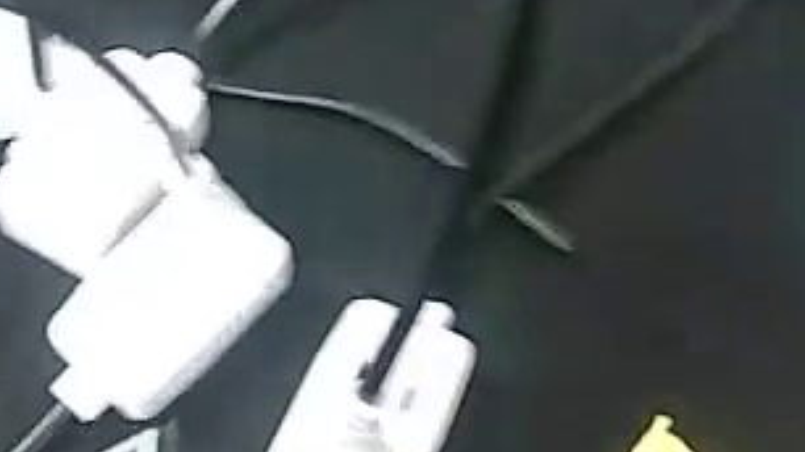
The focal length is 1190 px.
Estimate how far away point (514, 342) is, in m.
0.269
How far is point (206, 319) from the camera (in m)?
0.253
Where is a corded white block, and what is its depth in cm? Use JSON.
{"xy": [172, 295], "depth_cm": 25.3}
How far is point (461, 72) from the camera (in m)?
0.295
